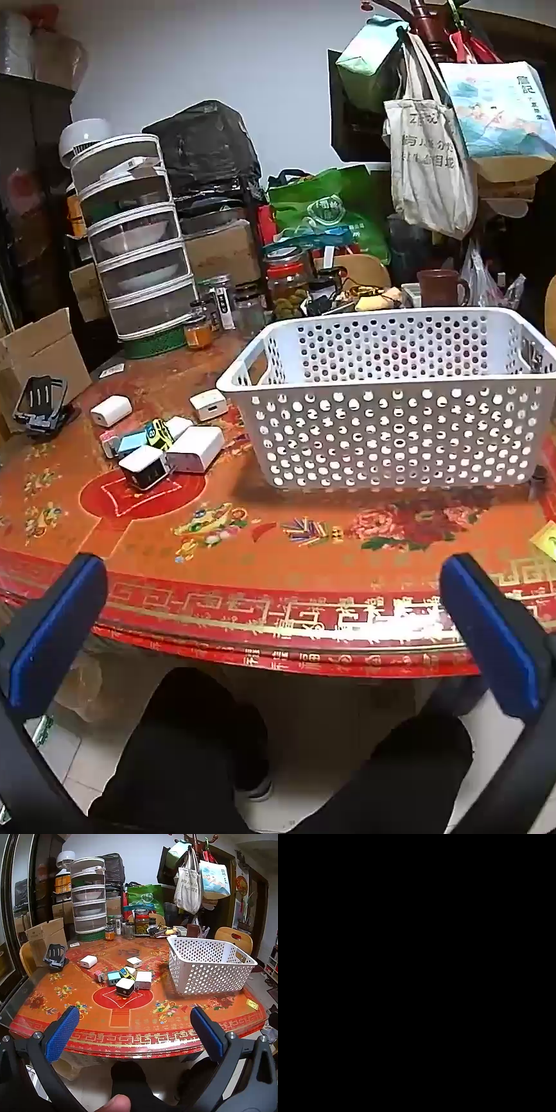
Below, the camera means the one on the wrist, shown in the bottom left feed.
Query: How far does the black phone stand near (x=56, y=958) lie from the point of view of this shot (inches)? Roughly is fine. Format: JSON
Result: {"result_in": 20}
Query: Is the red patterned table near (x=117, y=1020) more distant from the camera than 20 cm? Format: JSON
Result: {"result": true}
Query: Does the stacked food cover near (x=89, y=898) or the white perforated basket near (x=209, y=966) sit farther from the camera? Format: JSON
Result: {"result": "stacked food cover"}
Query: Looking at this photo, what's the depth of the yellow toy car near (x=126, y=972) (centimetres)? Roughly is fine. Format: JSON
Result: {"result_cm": 43}
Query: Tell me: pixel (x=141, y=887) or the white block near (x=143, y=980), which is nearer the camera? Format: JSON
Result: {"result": "white block near (x=143, y=980)"}
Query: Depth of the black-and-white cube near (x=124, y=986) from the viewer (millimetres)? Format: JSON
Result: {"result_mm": 380}
